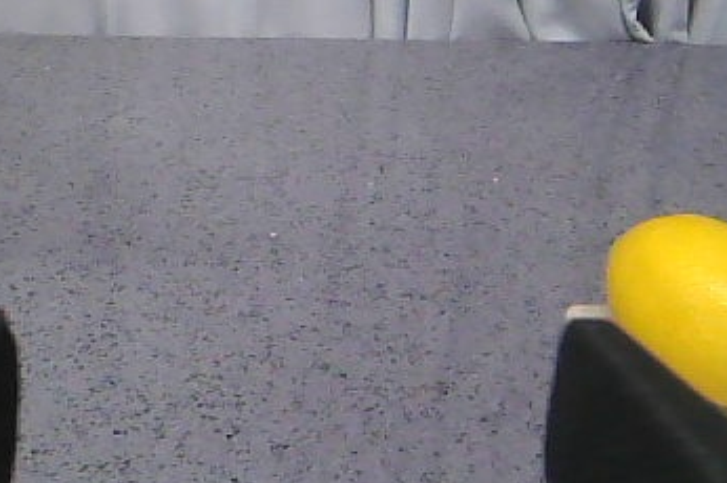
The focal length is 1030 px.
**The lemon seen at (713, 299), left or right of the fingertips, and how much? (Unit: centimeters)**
15.8 cm to the right

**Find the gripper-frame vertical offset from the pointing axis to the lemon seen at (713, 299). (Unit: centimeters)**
13.4 cm down

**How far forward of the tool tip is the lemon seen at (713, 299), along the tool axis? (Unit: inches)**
9.1 in

